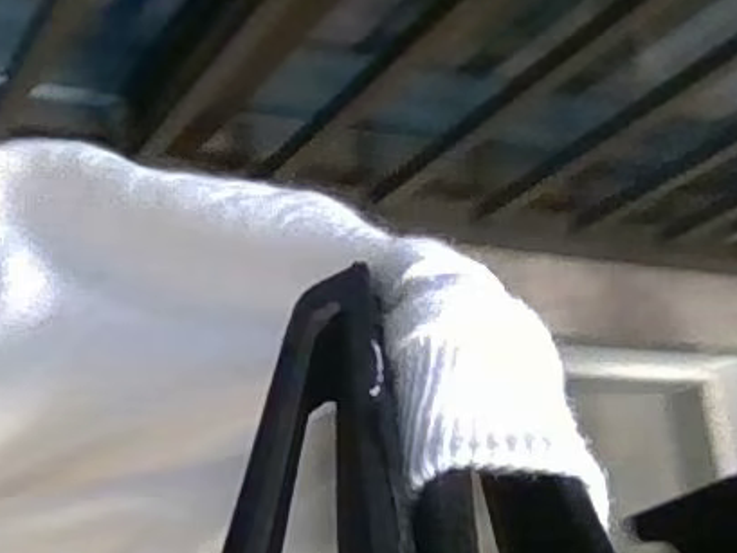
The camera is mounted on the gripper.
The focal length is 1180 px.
farther item, the point at 543,285 vs the point at 220,63 = point at 543,285
farther item, the point at 692,281 vs the point at 633,440 = point at 633,440
farther item, the point at 143,60 vs the point at 613,431 = point at 613,431
the point at 143,60 ↔ the point at 543,285 distance (feet) = 1.8
